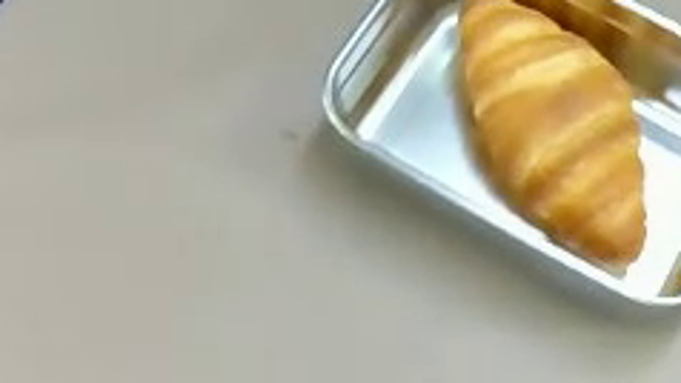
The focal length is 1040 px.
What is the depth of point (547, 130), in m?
0.449
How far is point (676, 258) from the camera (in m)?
0.472
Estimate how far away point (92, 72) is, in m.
0.481
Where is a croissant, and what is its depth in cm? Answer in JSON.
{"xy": [553, 115], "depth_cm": 45.0}
